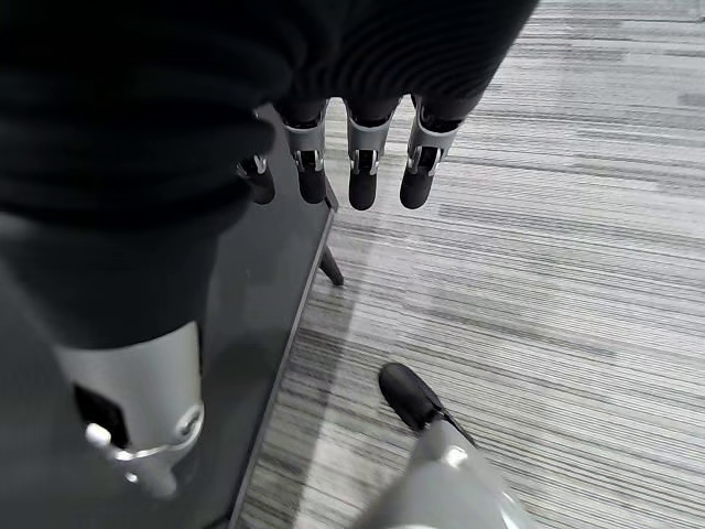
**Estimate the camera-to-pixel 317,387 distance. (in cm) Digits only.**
61.7

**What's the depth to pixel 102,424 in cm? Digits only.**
9.1

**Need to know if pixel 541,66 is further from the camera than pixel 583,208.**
yes

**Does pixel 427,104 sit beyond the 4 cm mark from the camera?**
yes

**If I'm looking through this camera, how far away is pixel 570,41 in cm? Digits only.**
74.1

